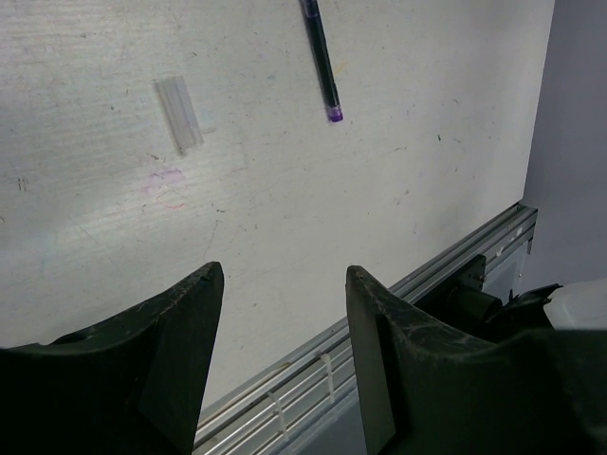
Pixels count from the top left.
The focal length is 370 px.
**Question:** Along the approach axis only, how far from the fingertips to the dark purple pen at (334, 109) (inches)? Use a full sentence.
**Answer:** Depth-wise, along the approach, the dark purple pen at (334, 109) lies in front of the fingers by 6.9 in.

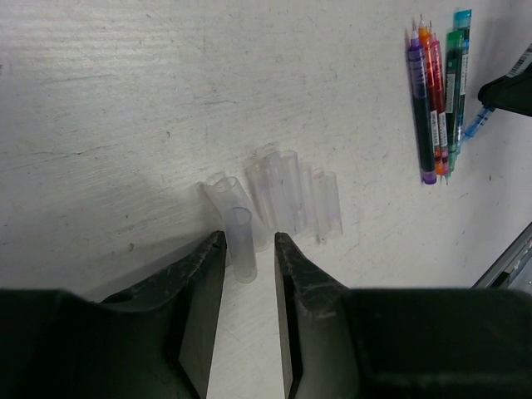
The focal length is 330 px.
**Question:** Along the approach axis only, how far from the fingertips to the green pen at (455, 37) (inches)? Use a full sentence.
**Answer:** Depth-wise, along the approach, the green pen at (455, 37) lies in front of the fingers by 6.4 in.

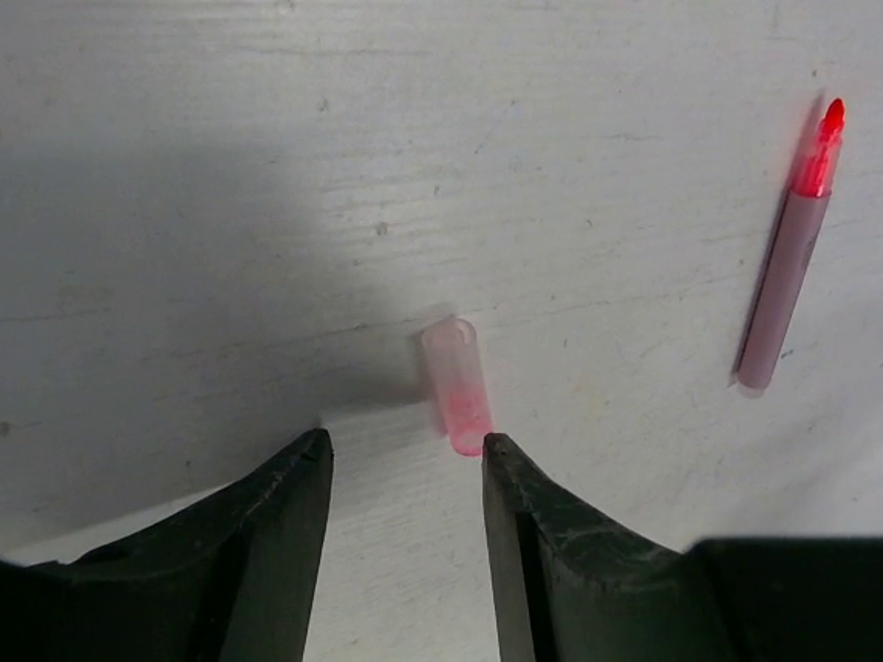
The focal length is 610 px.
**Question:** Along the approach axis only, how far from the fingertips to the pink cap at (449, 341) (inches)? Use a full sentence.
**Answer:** Depth-wise, along the approach, the pink cap at (449, 341) lies in front of the fingers by 0.9 in.

